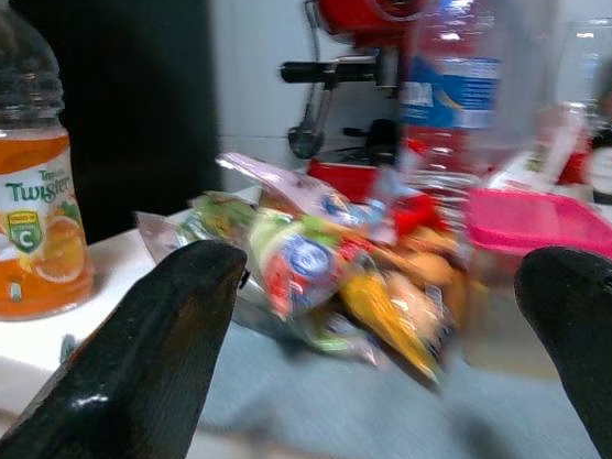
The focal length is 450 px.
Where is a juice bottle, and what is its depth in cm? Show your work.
Pixel: (33, 211)
Opposite edges: (43, 39), (43, 316)
Size in the image = 316 - 39 = 277 px
Physical size ≈ 15.1 cm
Distance from the camera = focal length * physical size / size in the image = 450 * 15.1 / 277 = 24.5 cm
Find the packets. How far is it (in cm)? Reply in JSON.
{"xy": [324, 268], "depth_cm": 19.2}
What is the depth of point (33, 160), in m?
0.229
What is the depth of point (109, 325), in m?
0.064
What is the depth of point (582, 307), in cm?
7.8
